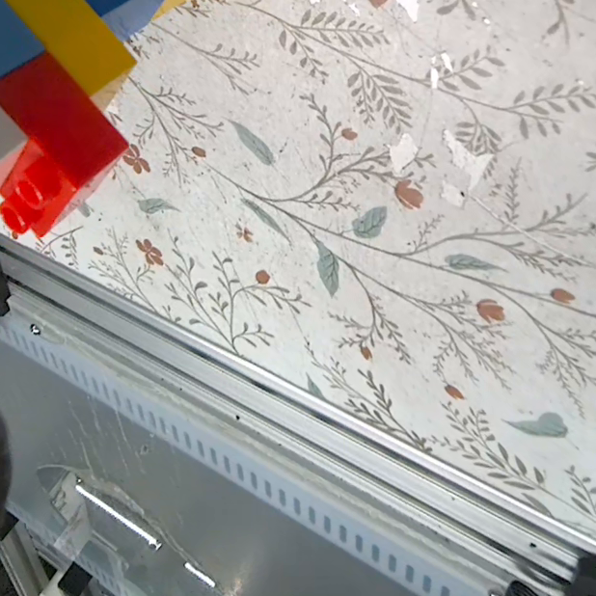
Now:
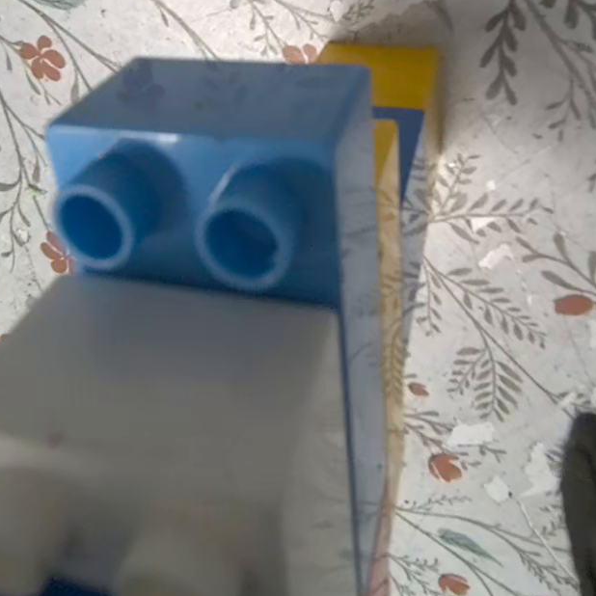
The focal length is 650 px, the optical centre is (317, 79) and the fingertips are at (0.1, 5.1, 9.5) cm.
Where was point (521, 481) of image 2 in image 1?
[460, 176]
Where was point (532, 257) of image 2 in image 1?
out of view
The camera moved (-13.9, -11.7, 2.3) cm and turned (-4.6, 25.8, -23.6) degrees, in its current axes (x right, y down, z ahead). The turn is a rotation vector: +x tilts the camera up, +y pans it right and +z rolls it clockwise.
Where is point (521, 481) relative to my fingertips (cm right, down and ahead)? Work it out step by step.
Match in image 1: (460, 176)
Lens distortion: small
Without the rotation = (460, 176) rotated by (4.6, -25.8, 23.6) degrees = (130, 113)
Parallax in x = 130 − 521 = -391 px
Pixels from centre = 130 − 317 = -187 px
Depth = (focal length × move right − pixels from centre × move ahead) / parallax = (650 × (-13.9) − (-187) × 2.3) / (-391) = (-9035 − (-430.1)) / (-391) = -8604.9 / (-391) = 22.0 cm
Right of the camera ≈ 6.9 cm
Down from the camera ≈ 12.7 cm
From the fingertips = (right, down, depth) − fingertips = (6.9, 12.7, 22.0) − (0.1, 5.1, 9.5) = (6.8, 7.6, 12.5) cm
Is that point where the fingertips would close? no
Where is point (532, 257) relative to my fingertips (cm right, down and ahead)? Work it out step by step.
Match in image 1: out of view, so can't triangulate
Estimated depth ≈ 18.9 cm
Right of the camera ≈ 6.3 cm
Down from the camera ≈ 4.9 cm
From the fingertips = (right, down, depth) − fingertips = (6.3, 4.9, 18.9) − (0.1, 5.1, 9.5) = (6.2, -0.2, 9.4) cm
Is that point where the fingertips would close? no
